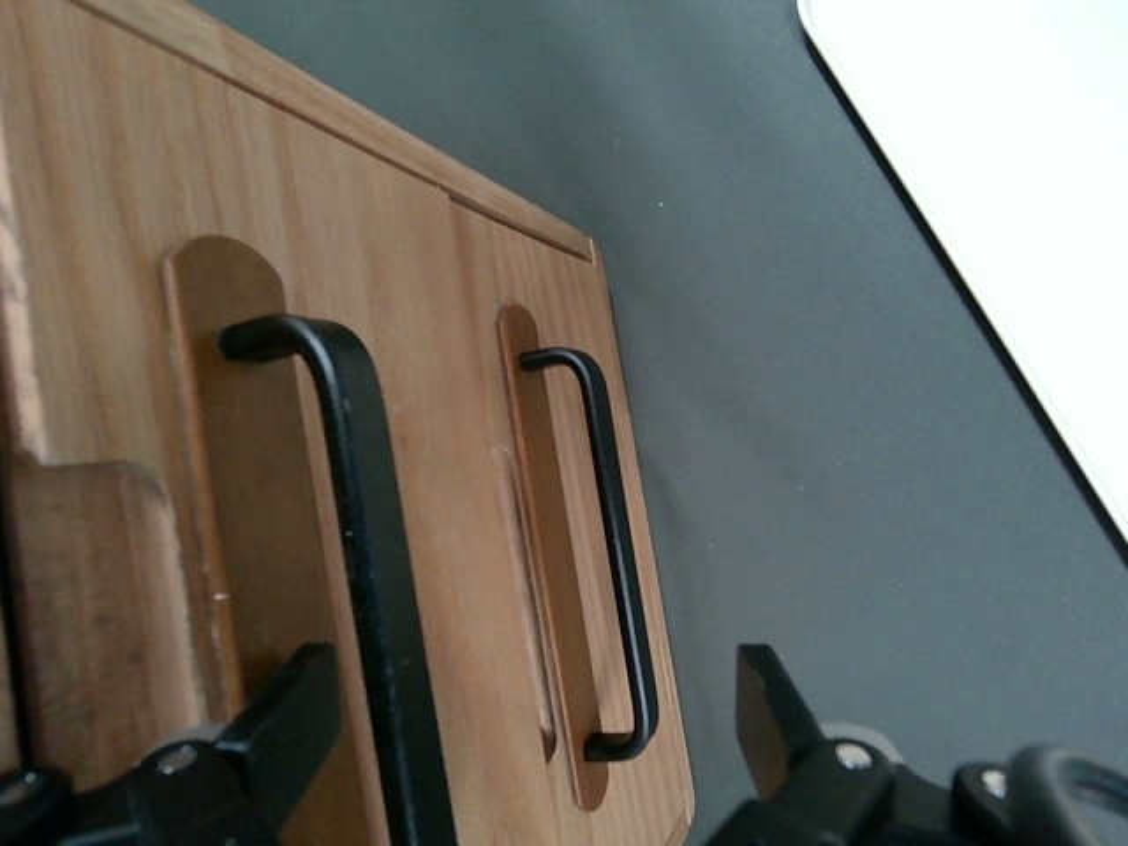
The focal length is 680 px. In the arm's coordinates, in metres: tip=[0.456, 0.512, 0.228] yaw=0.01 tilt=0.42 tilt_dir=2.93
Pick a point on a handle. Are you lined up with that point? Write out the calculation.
Handle: at (605, 748)
Spot straight below the gripper: (737, 499)
Error right in the picture ≈ -0.026 m
Error up in the picture ≈ -0.080 m
Picture right, in the arm's axes = (cos(yaw), sin(yaw)) = (cos(0.01), sin(0.01)) = (1.000, 0.010)
Picture up, in the arm's axes = (-sin(yaw), cos(yaw)) = (-0.010, 1.000)
Move = error right × picture right + error up × picture up = -0.026 × (1.000, 0.010) + (-0.080) × (-0.010, 1.000) = (-0.025, -0.080) m
Target = tip + move = (0.456, 0.512) + (-0.025, -0.080) = (0.431, 0.432) m
Length of the move = √((-0.025)² + (-0.080)²) = 0.084 m
Lined up (within 0.02 m)? 0.084 ≥ 0.02, so no
